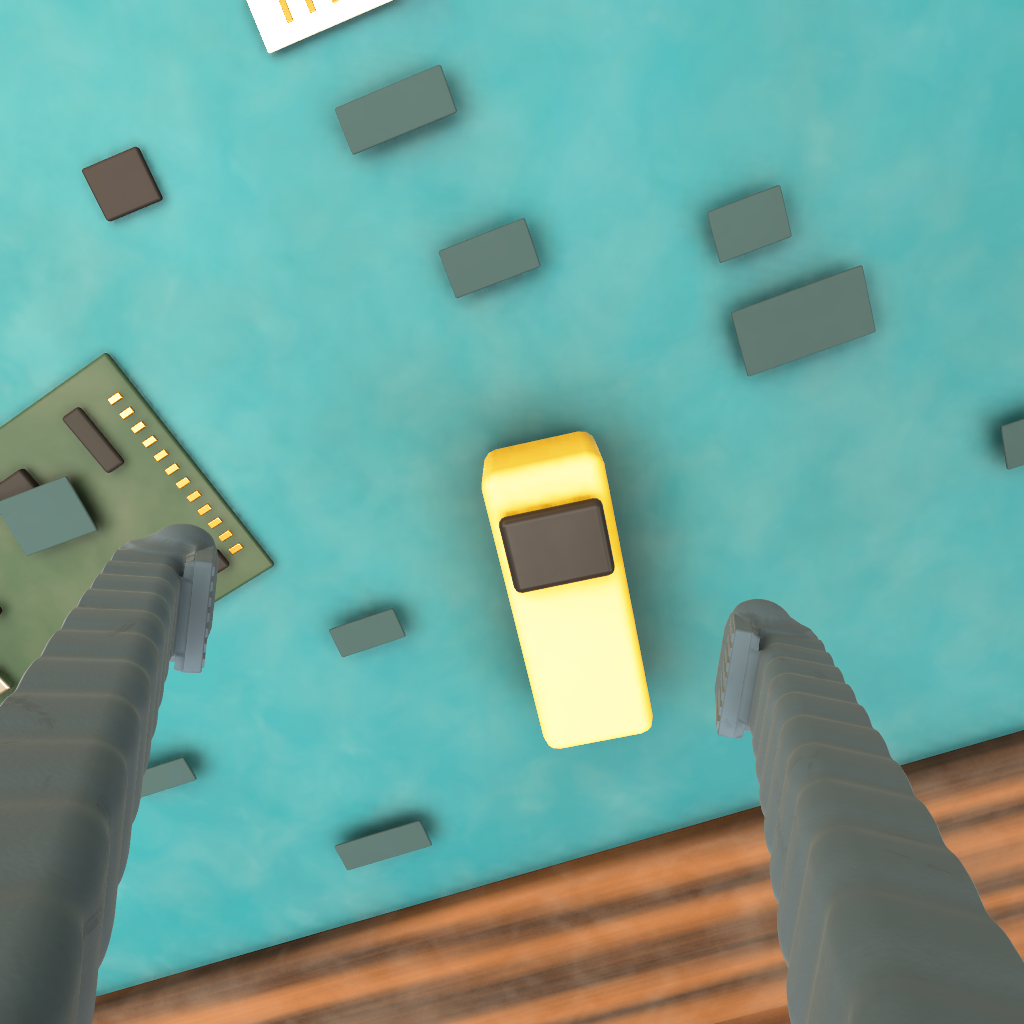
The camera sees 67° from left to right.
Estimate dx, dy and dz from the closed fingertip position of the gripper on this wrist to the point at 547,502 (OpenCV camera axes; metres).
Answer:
(0.032, -0.047, 0.068)

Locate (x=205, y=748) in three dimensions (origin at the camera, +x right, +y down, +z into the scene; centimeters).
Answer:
(-18.9, 14.6, 47.9)

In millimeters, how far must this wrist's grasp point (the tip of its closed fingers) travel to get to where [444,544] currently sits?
138

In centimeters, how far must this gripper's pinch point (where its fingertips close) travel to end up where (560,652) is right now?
10.7

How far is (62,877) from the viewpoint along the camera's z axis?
0.087 m

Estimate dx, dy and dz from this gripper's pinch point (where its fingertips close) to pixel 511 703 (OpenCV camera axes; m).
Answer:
(0.015, 0.073, 0.169)

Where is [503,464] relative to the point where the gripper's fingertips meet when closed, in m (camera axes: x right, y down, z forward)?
(0.011, -0.066, 0.077)

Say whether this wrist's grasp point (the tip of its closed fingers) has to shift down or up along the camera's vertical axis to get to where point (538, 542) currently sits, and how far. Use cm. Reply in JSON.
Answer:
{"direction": "up", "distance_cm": 2.8}

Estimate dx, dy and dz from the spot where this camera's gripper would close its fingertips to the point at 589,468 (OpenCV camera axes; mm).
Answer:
(52, -63, 63)

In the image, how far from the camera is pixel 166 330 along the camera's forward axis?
39.5 centimetres

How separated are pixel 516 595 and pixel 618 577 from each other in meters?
0.051

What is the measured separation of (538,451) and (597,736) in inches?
6.10

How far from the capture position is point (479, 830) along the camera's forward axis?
0.500 metres

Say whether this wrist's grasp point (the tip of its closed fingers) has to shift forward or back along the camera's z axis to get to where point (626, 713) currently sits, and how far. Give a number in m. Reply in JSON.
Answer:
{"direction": "forward", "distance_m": 0.107}

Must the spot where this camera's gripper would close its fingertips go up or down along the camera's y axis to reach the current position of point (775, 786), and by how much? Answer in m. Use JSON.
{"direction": "down", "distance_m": 0.020}

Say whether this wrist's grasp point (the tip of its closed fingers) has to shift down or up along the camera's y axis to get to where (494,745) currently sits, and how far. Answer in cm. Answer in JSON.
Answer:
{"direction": "down", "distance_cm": 10.2}

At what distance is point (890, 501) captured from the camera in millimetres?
426

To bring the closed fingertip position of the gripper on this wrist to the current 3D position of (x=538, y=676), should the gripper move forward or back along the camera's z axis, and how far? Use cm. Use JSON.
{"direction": "forward", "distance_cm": 10.0}

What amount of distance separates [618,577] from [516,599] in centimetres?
5.2

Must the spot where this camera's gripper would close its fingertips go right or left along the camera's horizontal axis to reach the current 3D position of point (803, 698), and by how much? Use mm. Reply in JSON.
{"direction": "right", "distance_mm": 89}
